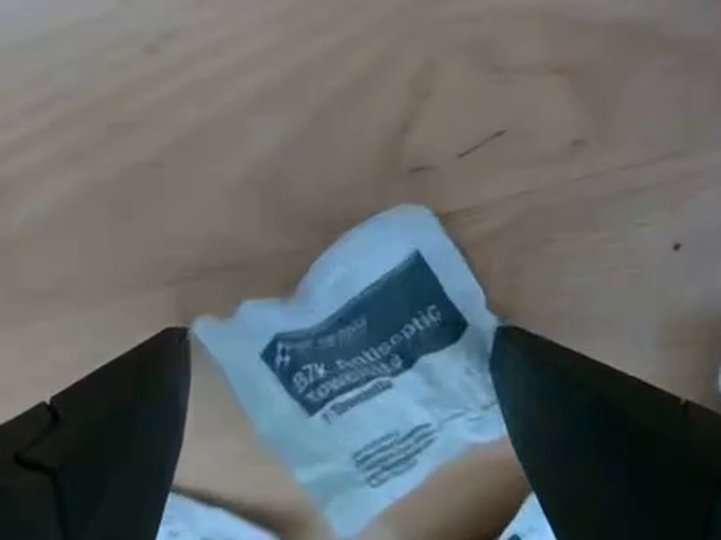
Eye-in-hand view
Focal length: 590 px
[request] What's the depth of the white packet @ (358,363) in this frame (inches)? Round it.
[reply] 4 inches or so.
